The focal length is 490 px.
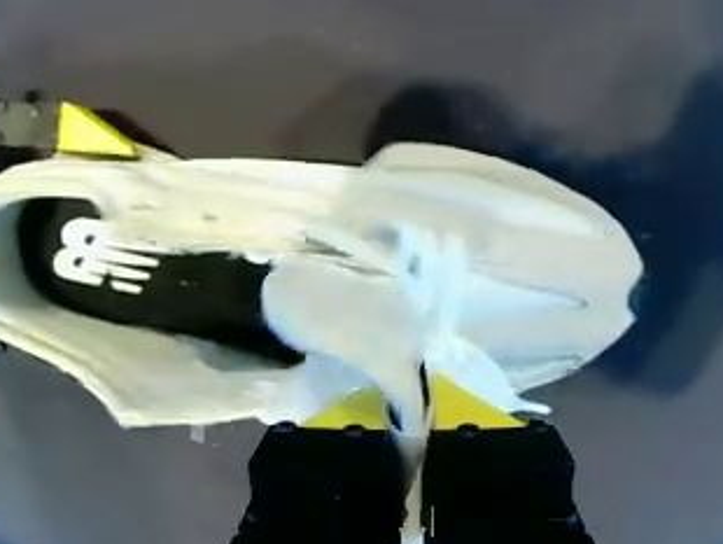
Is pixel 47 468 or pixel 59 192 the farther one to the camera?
pixel 47 468

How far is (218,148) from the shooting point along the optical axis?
0.219 m

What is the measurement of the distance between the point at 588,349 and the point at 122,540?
334 millimetres

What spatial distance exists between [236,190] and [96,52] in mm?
142

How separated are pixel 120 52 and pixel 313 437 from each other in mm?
215

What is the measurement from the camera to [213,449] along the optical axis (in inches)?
10.25

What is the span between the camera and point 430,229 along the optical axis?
14.8 cm

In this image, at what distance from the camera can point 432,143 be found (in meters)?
0.214

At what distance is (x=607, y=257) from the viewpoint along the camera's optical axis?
16.5 cm

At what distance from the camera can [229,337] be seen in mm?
202

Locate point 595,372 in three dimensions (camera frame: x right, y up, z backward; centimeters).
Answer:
(12.3, -5.7, -23.8)

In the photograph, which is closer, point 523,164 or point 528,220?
point 528,220

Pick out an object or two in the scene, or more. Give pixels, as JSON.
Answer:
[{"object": "tongue", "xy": [376, 300]}]

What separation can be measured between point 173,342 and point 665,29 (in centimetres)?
27.8

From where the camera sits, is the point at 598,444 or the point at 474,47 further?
the point at 598,444

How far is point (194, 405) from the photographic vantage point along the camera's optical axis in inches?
6.46

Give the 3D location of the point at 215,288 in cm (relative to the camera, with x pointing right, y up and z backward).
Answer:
(-6.0, -0.8, -19.7)

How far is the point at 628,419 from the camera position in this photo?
24.5 centimetres
